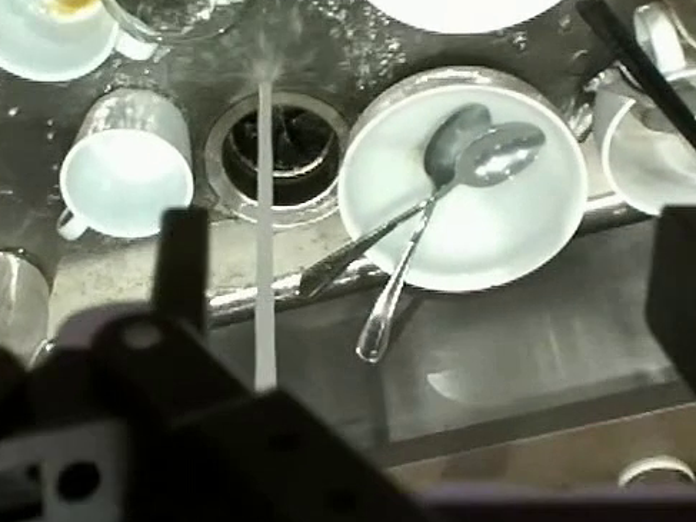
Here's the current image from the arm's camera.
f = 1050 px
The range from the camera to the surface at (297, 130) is 75.4 centimeters.
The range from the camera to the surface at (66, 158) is 74.5 centimeters.
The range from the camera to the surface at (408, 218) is 73.0 centimeters.
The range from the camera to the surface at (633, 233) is 77.3 centimeters.
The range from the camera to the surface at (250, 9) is 67.2 centimeters.
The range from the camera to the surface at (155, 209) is 71.4 centimeters.
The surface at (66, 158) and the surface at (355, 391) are 26.7 centimeters apart.
